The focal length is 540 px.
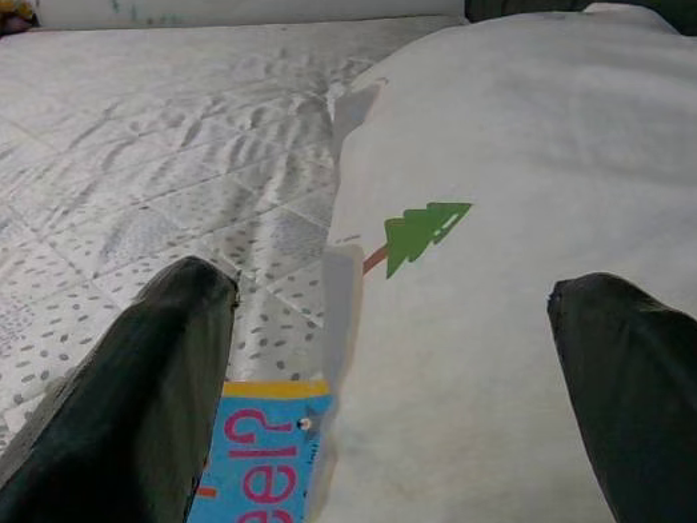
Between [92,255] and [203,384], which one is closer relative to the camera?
[203,384]

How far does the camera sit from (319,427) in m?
0.32

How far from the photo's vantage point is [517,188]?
0.23 metres

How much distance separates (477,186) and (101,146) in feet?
1.98

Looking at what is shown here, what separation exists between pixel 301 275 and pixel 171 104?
20.05 inches

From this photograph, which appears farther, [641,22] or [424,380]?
[641,22]

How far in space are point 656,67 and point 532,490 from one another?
226mm

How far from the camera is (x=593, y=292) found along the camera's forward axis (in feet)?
0.29

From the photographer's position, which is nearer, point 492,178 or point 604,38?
point 492,178

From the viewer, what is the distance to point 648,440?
73 mm

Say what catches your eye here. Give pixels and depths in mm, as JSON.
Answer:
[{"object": "pillow", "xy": [525, 283], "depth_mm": 197}]

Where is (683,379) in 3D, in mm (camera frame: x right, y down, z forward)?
(41, 15, 67)

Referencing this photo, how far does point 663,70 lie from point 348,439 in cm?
23.5

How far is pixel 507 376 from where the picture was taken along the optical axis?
181 mm

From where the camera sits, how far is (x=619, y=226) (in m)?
0.20

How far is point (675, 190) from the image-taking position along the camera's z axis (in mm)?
198

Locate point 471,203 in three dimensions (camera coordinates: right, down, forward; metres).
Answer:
(0.054, -0.025, 0.239)

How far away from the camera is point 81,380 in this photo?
0.208ft
